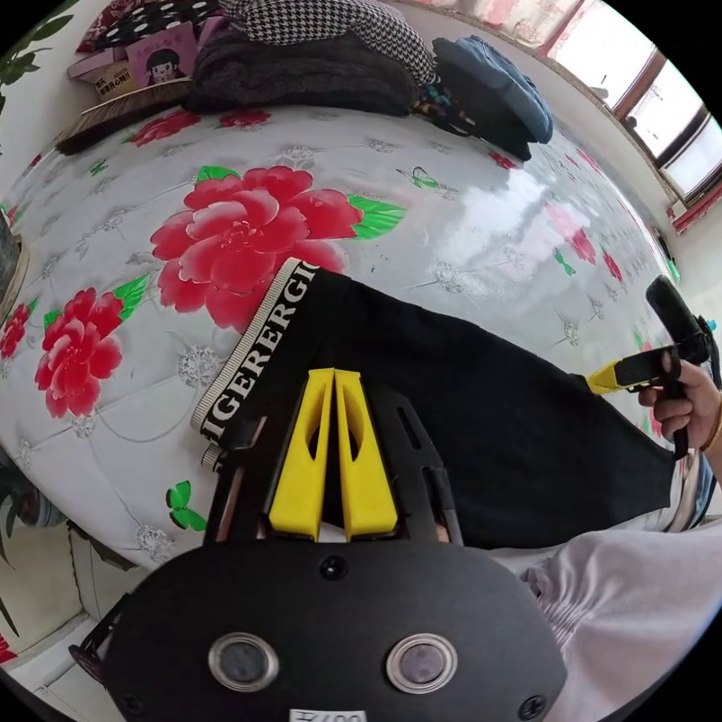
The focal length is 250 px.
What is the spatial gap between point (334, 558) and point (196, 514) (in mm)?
168

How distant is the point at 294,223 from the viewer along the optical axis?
0.777 ft

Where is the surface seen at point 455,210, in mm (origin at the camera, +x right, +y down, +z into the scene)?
(132, -205, 300)

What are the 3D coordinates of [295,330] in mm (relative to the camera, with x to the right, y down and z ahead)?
(-47, -22, 180)

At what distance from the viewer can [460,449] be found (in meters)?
0.198

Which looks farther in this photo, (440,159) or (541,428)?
(440,159)

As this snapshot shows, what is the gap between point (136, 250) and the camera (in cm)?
19.4

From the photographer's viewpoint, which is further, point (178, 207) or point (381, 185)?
point (381, 185)

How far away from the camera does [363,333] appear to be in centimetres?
19.9

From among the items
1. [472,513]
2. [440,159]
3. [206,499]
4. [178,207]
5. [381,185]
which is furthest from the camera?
[440,159]

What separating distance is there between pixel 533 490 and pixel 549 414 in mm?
81

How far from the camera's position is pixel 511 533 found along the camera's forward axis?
0.596 ft

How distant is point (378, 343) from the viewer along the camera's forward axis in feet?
0.661

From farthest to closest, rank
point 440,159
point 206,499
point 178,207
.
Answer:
point 440,159
point 178,207
point 206,499

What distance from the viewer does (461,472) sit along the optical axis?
192 mm

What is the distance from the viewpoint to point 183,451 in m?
0.157

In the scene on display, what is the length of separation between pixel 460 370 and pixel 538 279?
22.6cm

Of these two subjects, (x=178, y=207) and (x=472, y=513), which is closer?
(x=472, y=513)

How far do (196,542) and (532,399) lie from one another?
33.1 centimetres

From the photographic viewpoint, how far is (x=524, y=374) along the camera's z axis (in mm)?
226

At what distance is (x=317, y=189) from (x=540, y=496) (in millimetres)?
415

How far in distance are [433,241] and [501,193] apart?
0.243m

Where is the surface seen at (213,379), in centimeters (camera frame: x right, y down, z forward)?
(-11.9, 1.4, 18.2)
